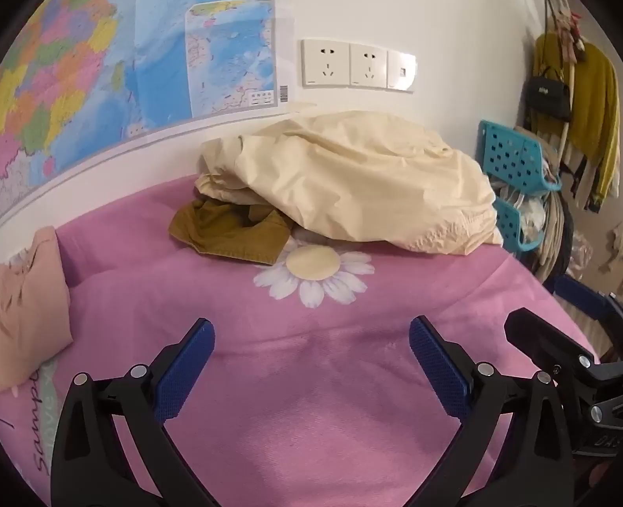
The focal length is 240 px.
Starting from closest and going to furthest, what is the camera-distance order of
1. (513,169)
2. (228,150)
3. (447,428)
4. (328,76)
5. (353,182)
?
1. (447,428)
2. (353,182)
3. (228,150)
4. (328,76)
5. (513,169)

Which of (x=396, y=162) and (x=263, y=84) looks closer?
(x=396, y=162)

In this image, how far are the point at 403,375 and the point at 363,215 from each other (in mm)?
150

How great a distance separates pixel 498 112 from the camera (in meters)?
0.559

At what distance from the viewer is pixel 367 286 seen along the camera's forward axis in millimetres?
223

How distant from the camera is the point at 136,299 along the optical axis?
25.1 cm

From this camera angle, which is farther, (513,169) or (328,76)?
(513,169)

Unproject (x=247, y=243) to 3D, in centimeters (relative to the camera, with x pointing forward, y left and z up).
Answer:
(27.8, 7.5, 1.2)

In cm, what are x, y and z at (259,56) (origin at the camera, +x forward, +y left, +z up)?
(30.6, 8.9, 33.4)

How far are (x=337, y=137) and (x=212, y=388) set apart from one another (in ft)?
0.990

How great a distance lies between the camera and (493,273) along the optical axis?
0.702 ft

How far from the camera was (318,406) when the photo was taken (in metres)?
0.147

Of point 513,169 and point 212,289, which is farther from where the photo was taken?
point 513,169

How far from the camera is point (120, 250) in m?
0.310

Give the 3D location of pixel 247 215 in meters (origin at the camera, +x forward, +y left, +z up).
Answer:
(0.337, 0.092, 0.055)

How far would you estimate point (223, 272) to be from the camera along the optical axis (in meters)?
0.263

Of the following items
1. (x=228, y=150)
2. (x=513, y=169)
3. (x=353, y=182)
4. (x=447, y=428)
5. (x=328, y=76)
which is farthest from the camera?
(x=513, y=169)

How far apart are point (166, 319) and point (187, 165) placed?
0.273 metres

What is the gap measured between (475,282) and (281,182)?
23.1cm

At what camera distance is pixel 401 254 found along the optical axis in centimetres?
24.9

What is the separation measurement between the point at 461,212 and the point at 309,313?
0.614 feet

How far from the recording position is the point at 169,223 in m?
0.347

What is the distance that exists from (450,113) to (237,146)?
22.67 inches
